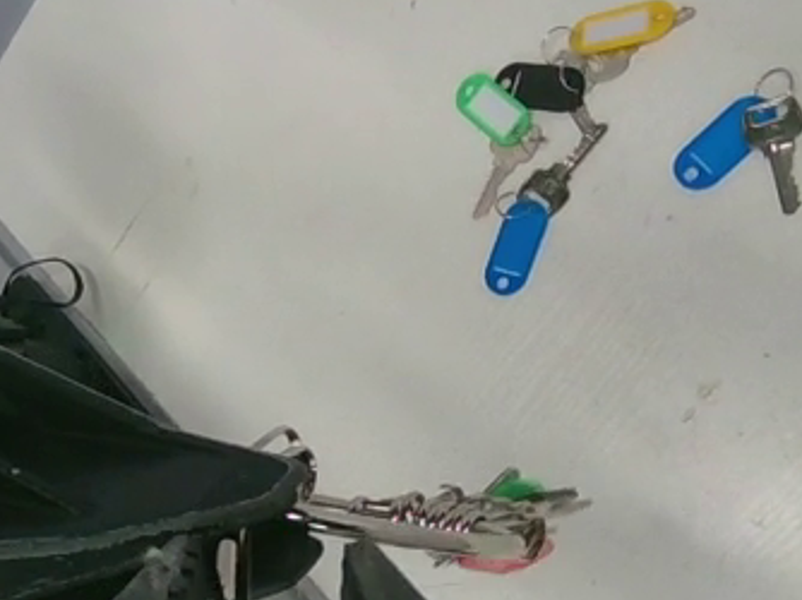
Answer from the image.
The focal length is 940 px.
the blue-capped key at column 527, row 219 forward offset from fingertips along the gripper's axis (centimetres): 29.7
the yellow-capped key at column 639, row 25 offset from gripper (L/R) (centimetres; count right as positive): +17.1
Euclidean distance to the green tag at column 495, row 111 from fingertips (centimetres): 39.1
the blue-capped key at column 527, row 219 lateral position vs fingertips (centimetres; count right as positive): +12.2
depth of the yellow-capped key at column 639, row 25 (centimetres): 44.1
